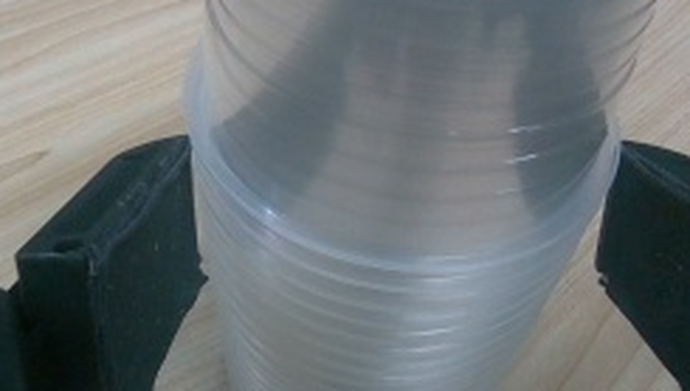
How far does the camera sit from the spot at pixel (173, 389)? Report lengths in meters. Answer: ~0.158 m
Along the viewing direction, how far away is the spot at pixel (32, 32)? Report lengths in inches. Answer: ~9.8 in
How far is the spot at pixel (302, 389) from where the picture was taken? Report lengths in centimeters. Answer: ~11.6 cm
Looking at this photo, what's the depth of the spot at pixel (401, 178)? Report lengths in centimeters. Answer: ~6.9 cm
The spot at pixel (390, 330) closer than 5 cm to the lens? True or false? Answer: False
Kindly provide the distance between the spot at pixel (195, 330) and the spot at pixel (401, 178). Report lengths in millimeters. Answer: ~117 mm
